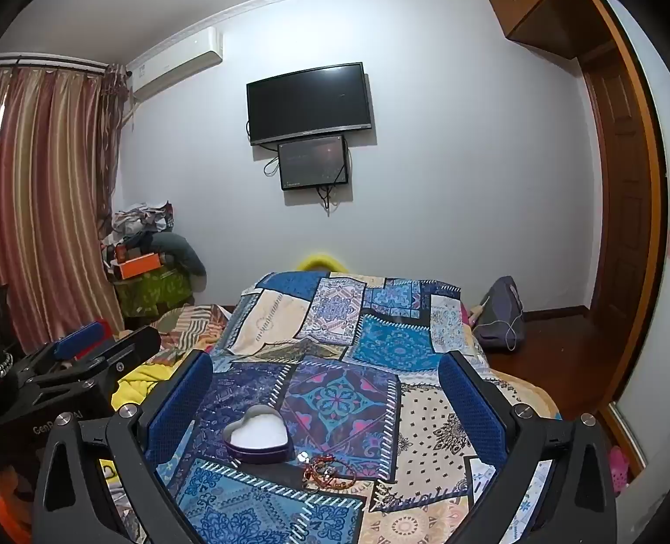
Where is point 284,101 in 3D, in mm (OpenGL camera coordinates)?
(-289, 1016, -1347)

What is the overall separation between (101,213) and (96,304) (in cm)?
76.2

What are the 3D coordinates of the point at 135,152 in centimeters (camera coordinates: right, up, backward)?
(-165.4, 102.0, -163.1)

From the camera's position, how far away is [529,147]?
1254 mm

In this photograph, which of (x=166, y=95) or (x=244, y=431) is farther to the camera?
(x=166, y=95)

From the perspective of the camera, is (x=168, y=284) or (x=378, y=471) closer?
(x=378, y=471)

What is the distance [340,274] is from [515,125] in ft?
4.883

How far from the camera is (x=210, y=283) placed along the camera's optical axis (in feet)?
6.101

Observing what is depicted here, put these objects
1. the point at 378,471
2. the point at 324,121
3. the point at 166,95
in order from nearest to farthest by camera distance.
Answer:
the point at 378,471, the point at 324,121, the point at 166,95

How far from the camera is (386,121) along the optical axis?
54.19 inches

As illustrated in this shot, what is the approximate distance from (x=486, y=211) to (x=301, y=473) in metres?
1.638

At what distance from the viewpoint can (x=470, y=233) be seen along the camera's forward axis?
1.494 meters

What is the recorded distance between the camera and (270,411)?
377mm

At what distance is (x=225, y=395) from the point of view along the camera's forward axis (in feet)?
1.379

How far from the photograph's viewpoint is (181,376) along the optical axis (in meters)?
0.087

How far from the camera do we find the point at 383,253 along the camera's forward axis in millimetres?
1618

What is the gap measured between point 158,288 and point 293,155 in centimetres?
120.2

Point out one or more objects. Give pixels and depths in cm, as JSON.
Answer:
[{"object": "grey bag", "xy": [501, 317], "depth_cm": 131.4}, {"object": "patchwork bedspread", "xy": [423, 422], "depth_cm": 36.1}, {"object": "heart-shaped tin box", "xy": [258, 433], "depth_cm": 33.2}]
